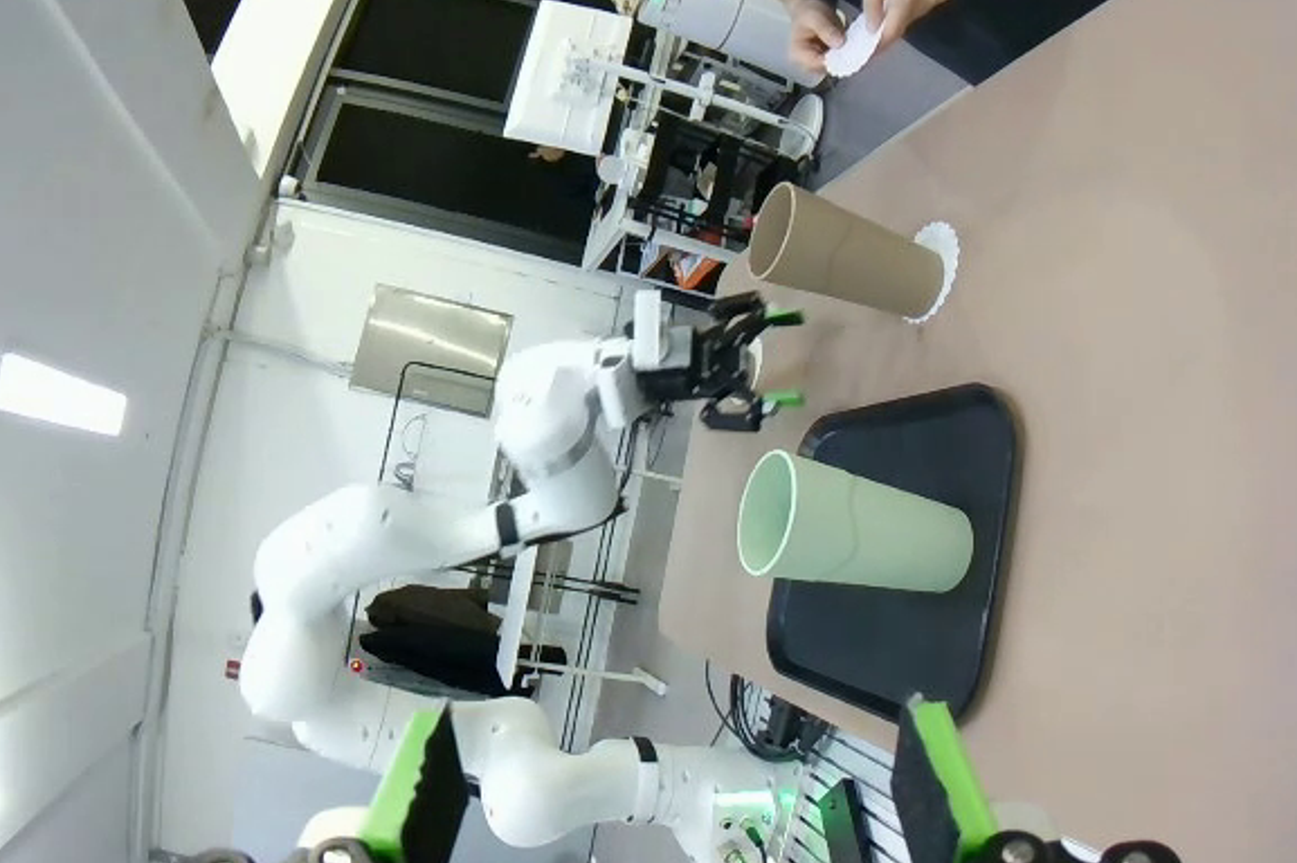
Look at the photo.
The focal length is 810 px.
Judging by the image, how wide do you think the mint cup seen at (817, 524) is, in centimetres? 7.2
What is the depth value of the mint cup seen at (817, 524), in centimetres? 51.0
